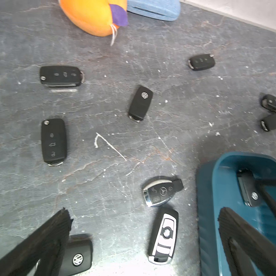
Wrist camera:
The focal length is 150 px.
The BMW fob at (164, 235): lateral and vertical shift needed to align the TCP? Right: 3.1 cm, down: 15.6 cm.
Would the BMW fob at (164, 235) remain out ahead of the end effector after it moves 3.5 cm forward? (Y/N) Y.
